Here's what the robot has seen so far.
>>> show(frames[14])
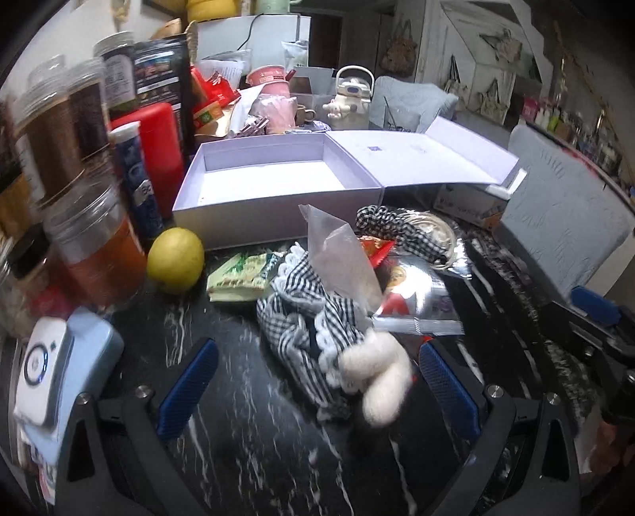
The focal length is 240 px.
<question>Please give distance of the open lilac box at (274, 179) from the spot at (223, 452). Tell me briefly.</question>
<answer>It's about 35.5 centimeters.</answer>
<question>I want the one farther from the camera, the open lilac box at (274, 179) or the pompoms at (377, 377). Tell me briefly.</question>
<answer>The open lilac box is farther.</answer>
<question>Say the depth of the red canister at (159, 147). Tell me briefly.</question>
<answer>Close to 22.0 centimeters.</answer>
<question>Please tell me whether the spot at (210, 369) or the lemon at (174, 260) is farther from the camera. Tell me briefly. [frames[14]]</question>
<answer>Farther: the lemon at (174, 260)</answer>
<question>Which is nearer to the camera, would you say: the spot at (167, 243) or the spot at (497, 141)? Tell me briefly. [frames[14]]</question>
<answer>The spot at (167, 243) sits closer.</answer>
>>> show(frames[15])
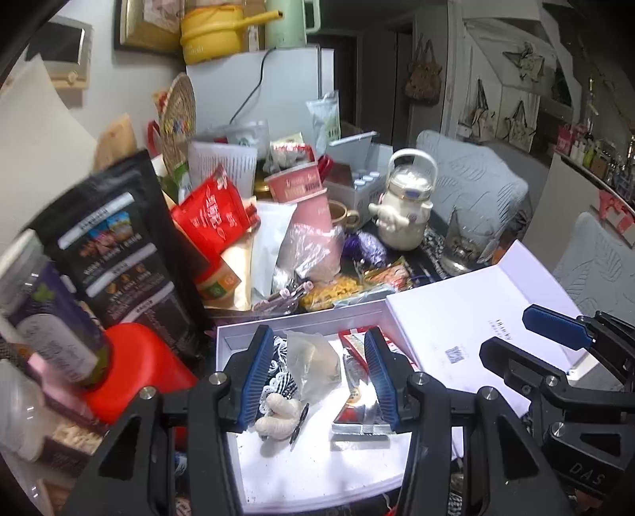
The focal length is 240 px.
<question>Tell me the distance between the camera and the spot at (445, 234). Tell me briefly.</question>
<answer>52.7 centimeters or so.</answer>
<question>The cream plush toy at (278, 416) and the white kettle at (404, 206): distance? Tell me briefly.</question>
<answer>I get 37.4 centimeters.</answer>
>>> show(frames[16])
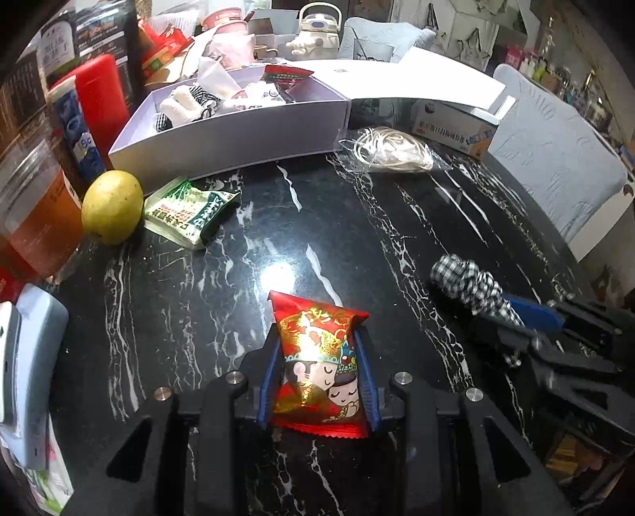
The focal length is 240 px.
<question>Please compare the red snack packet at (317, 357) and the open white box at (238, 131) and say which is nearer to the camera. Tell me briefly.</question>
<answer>The red snack packet is nearer.</answer>
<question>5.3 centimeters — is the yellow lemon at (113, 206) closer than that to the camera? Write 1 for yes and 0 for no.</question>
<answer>0</answer>
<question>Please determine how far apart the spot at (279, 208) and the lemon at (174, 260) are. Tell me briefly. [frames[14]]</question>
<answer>roughly 11.2 centimeters</answer>
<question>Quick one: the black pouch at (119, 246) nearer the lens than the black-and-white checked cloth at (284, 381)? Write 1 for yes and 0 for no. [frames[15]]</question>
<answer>1</answer>
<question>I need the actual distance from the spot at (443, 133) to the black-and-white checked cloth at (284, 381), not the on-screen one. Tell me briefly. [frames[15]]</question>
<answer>About 195.3 centimeters.</answer>
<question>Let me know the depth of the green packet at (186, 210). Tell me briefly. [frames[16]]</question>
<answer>Somewhere near 16.1 centimeters.</answer>
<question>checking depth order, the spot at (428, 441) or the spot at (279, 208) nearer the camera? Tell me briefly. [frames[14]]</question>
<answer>Should be the spot at (428, 441).</answer>
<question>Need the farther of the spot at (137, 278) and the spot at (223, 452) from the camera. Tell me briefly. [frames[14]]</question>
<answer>The spot at (137, 278) is deeper.</answer>
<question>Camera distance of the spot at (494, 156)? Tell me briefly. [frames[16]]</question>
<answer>It's about 44.2 centimeters away.</answer>
